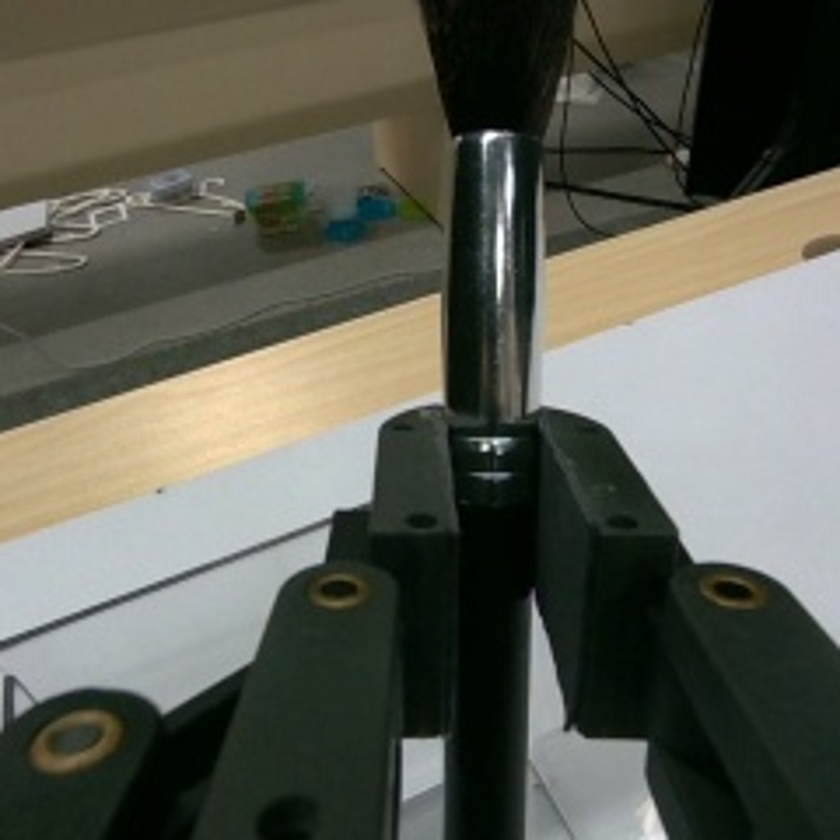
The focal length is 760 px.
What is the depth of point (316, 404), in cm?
33.2
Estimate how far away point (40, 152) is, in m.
1.302
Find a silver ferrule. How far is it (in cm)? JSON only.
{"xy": [495, 236], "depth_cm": 9.2}
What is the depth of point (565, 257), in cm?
40.2
